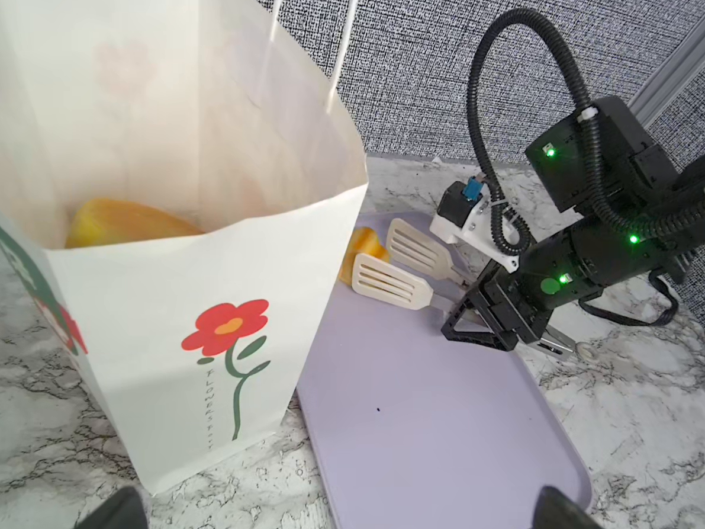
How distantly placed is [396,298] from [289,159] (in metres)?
0.232

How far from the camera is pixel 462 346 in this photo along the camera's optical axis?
0.458m

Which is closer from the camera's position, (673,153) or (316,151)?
(316,151)

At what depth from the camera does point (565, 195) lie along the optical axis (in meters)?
0.327

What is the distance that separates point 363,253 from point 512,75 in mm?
430

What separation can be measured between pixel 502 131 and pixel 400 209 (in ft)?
0.950

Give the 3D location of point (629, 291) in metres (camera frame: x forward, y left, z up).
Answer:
(0.628, -0.419, -0.040)

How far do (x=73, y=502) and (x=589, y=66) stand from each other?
2.801 feet

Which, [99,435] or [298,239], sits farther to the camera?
[99,435]

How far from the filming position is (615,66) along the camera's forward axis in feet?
2.284

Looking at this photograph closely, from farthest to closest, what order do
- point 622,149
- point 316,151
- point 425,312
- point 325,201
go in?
point 425,312
point 622,149
point 316,151
point 325,201

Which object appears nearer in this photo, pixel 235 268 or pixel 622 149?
pixel 235 268

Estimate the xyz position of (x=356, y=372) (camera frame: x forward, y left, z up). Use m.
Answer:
(0.396, -0.003, -0.103)

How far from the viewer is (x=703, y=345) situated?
0.607m

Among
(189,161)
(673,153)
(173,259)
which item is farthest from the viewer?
(673,153)

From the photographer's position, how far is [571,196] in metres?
0.325

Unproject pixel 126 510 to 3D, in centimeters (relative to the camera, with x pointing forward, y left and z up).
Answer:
(8.5, 5.1, -5.2)

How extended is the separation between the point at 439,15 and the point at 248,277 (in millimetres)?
537

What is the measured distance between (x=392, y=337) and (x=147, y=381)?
11.87 inches

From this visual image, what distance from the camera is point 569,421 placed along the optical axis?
0.449 meters

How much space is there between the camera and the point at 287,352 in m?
0.226

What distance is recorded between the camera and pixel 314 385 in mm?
374

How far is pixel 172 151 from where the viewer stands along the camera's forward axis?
32.1 centimetres
